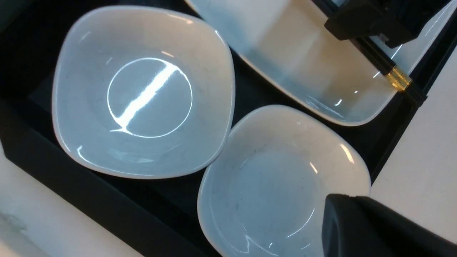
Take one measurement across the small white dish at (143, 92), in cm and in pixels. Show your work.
Physical span ≈ 12.5 cm
Opposite edges: (53, 85), (234, 100)
Apparent span = sqrt((234 - 53)^2 + (100 - 85)^2) = 182 px
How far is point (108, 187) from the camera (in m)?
0.22
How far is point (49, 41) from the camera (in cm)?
24.3
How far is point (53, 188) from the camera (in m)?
0.22
